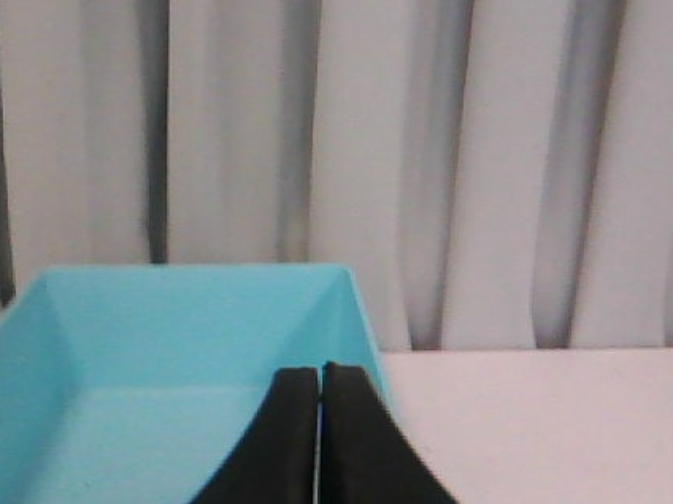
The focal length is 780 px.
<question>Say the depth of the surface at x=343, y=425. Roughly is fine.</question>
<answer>About 0.09 m</answer>
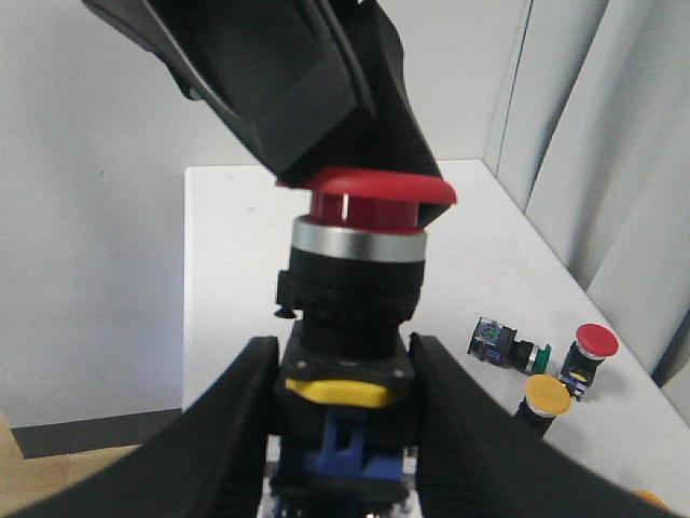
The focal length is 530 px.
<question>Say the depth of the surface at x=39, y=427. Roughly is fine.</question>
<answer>About 1.08 m</answer>
